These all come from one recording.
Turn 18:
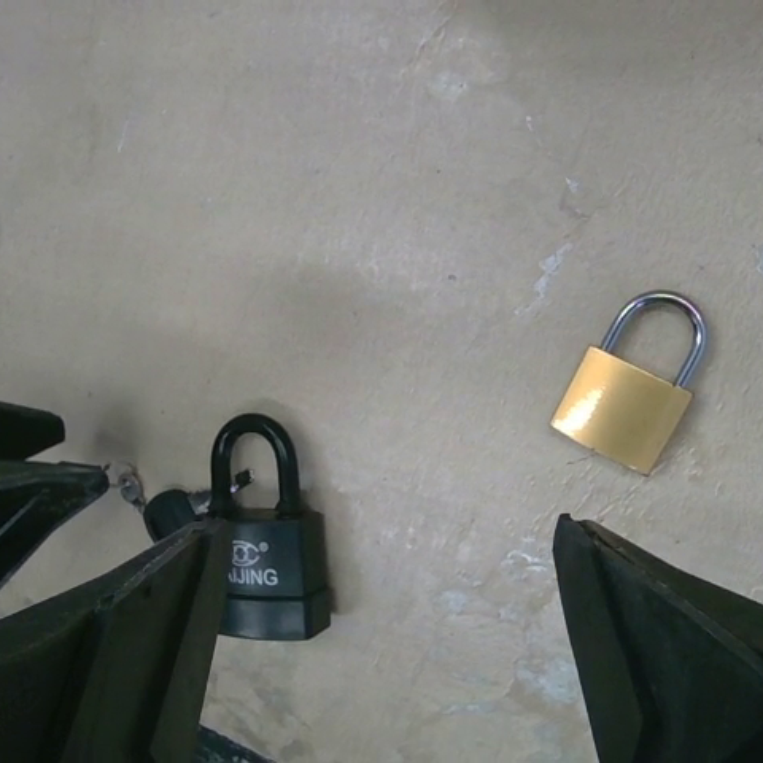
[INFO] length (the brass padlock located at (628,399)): 5.7 cm.
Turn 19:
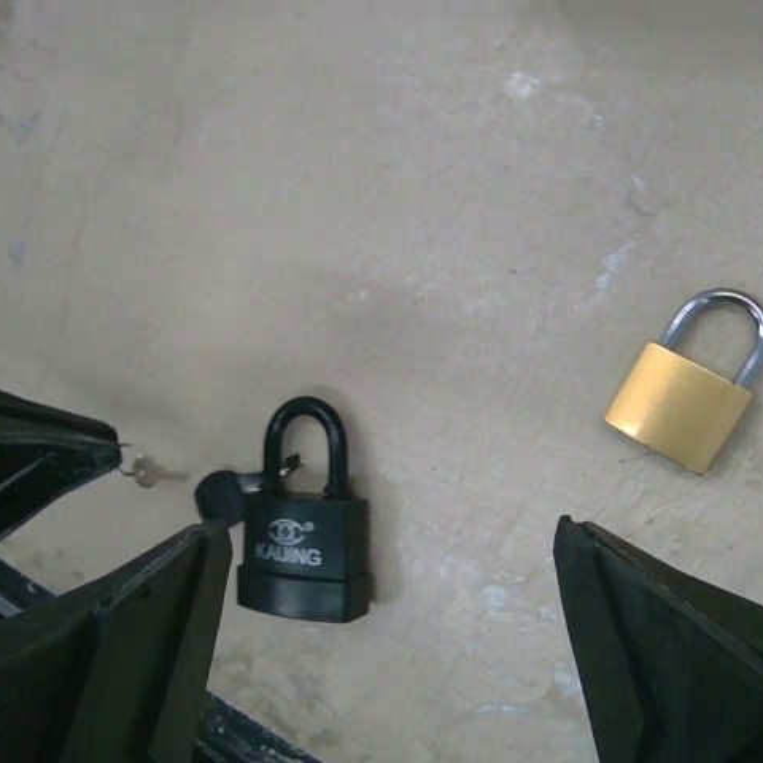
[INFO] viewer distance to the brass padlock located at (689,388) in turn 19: 21.9 cm.
